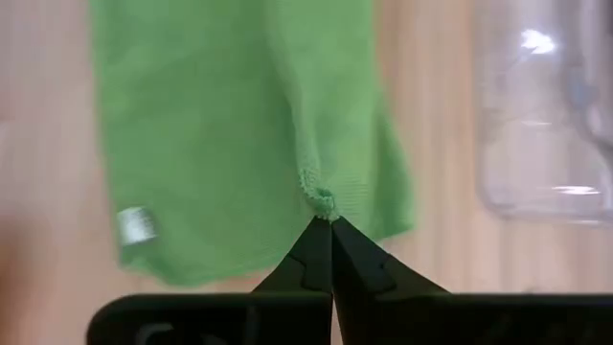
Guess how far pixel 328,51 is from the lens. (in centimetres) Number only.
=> 23.4
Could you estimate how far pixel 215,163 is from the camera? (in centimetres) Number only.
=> 21.2
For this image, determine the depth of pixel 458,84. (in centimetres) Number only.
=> 25.7
